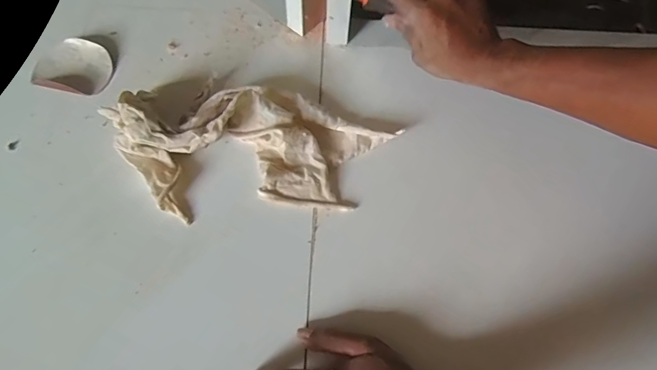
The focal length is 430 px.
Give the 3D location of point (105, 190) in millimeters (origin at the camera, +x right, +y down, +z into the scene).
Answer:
(-259, 6, 498)

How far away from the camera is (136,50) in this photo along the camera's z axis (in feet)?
1.882

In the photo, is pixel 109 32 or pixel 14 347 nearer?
pixel 14 347

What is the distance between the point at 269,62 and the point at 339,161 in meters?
0.176

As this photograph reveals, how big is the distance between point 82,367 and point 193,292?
0.124 metres

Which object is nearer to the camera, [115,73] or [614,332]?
[614,332]

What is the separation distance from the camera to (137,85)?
1.806 feet

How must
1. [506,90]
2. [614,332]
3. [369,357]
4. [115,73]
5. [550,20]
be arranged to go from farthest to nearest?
[550,20] > [115,73] > [614,332] > [506,90] > [369,357]

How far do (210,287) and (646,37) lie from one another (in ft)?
2.197

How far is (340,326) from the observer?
1.399ft

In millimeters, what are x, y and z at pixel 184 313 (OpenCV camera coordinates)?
(-159, 142, 473)

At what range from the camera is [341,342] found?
401mm

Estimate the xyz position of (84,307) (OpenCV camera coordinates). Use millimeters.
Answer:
(-255, 128, 448)

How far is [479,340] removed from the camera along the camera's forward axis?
44.8cm

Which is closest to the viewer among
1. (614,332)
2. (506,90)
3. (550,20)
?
(506,90)

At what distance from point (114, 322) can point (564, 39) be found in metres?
0.670

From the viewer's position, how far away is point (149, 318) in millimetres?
457

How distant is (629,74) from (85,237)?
0.553 metres

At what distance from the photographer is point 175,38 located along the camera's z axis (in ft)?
1.909

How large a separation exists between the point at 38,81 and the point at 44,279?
0.822 ft

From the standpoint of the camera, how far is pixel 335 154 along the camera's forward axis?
50.2 centimetres

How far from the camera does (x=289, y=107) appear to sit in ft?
1.682

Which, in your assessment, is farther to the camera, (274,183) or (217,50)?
(217,50)
